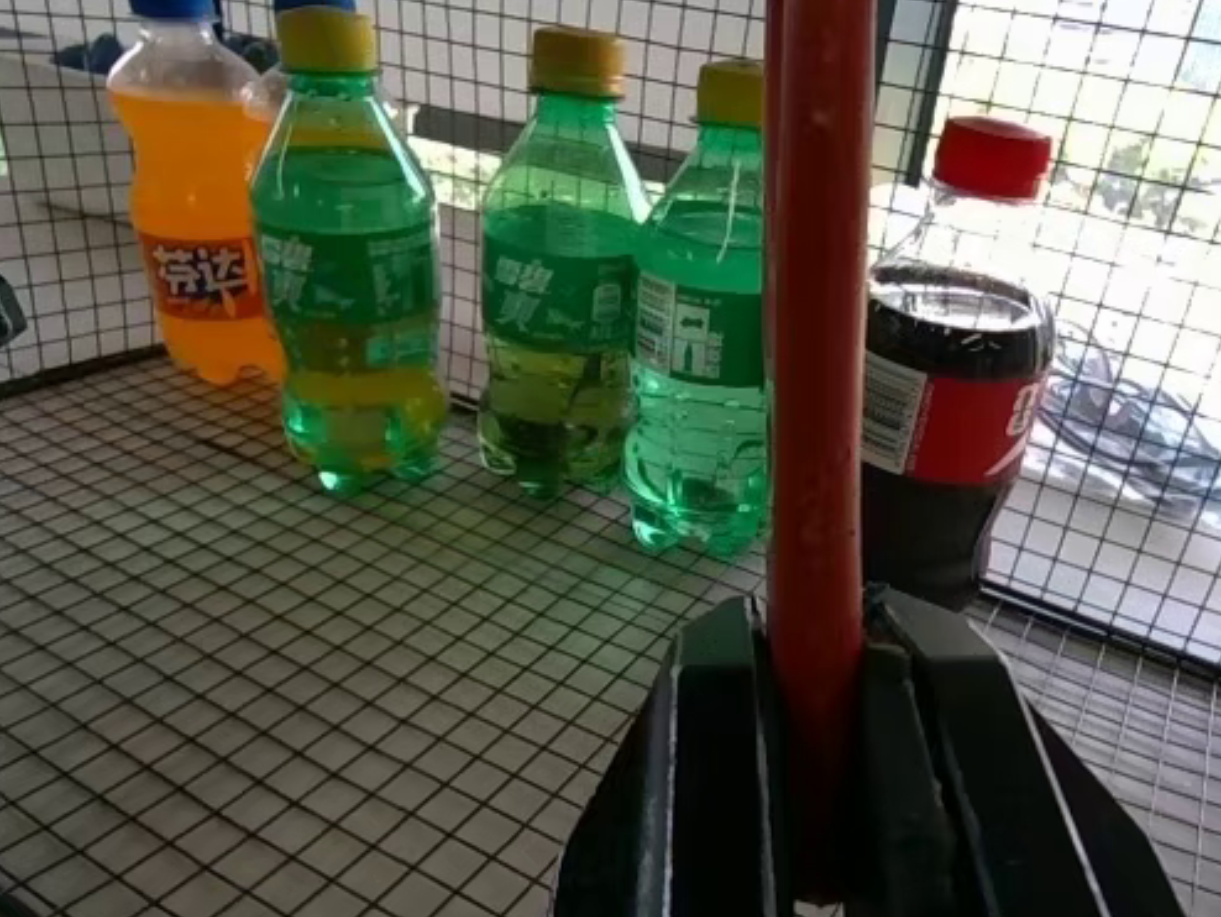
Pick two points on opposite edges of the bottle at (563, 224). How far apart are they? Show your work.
True size ≈ 16.0 cm
Endpoints: (558, 493), (568, 29)
Size in pixels = √((568 - 558)² + (493 - 29)²) = 464 px
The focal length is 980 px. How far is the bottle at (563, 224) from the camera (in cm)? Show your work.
Distance = focal length · true size / size in pixels = 980 · 16.0 / 464 = 33.8 cm
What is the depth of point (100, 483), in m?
0.350
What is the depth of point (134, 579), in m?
0.304
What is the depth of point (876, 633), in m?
0.086
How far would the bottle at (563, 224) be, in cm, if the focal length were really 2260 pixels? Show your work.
Distance = focal length · true size / size in pixels = 2260 · 16.0 / 464 = 77.9 cm
